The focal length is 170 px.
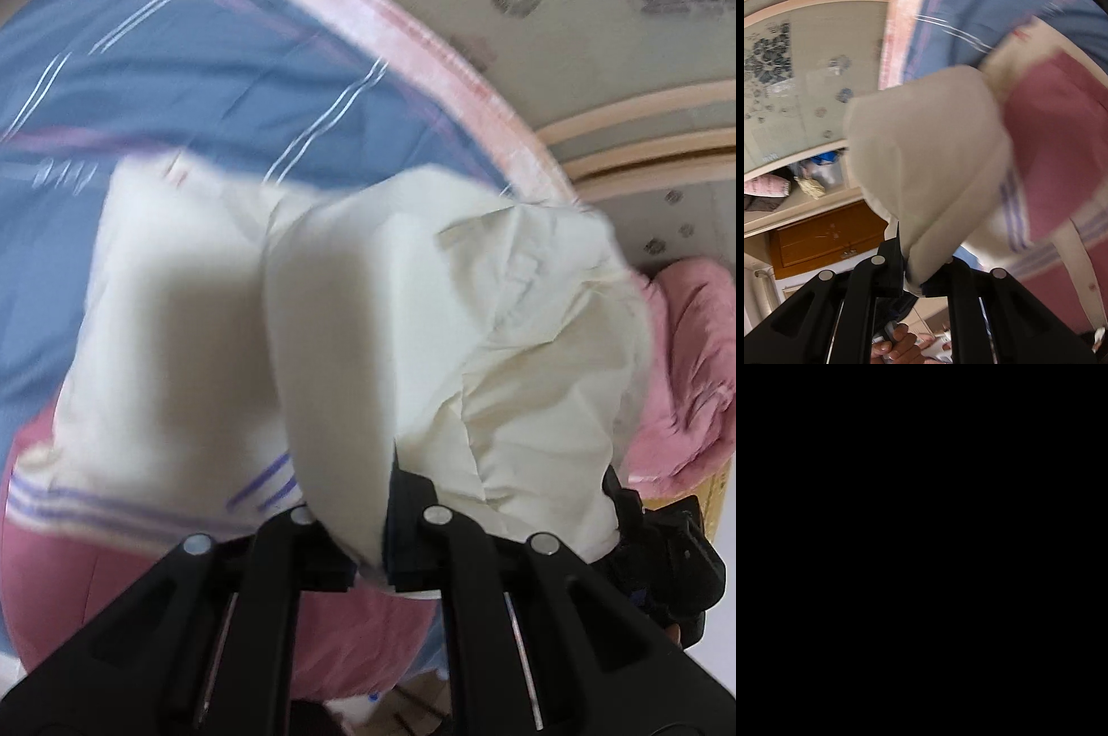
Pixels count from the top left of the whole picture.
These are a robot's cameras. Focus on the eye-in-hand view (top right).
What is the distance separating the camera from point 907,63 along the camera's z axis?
461mm

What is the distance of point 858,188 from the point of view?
53.41 inches

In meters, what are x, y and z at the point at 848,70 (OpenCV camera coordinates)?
(-0.329, -0.495, 0.583)

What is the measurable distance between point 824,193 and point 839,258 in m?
0.958

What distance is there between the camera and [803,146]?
0.726 m

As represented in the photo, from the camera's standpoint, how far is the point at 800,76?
465 millimetres

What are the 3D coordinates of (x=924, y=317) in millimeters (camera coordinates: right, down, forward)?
(10, 1280, 1268)

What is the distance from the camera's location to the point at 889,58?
1.836 ft

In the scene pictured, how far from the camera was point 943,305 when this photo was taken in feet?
4.510

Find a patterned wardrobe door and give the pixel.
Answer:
[769,92]

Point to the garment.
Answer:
(929, 146)

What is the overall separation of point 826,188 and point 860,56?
99.8 centimetres

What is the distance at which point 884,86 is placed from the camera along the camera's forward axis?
0.683m

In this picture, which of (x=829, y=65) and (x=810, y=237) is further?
(x=810, y=237)

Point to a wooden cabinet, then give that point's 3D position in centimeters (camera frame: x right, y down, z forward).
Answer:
(825, 235), at (-121.8, 66.1, 177.5)

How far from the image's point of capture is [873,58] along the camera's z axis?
1.969 ft

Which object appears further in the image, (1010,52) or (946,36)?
(946,36)

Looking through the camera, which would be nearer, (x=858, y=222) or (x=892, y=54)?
(x=892, y=54)

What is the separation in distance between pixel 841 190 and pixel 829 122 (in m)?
0.713

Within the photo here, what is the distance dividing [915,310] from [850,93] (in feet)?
5.806
